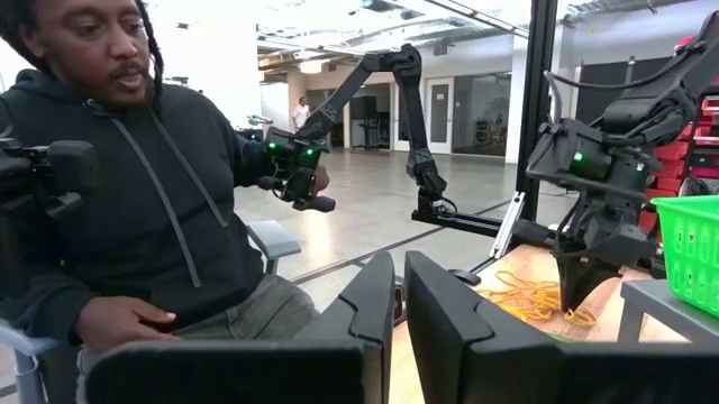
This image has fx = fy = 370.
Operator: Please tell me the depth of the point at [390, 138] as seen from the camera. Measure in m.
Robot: 5.176
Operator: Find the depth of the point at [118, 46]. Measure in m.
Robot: 0.466
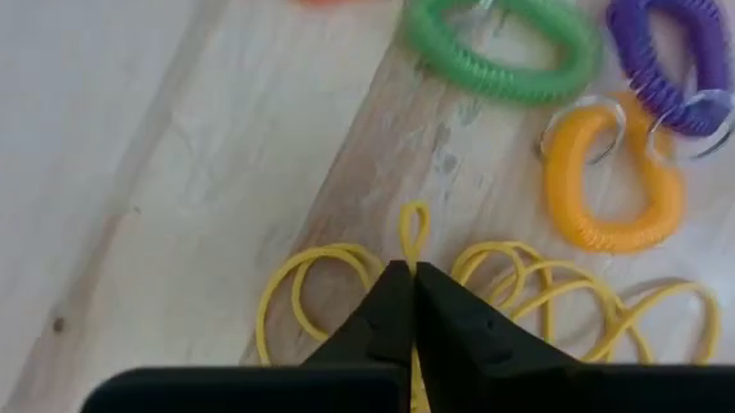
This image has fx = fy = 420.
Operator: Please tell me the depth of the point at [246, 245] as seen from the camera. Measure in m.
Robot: 0.114
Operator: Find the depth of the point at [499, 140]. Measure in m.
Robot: 0.129
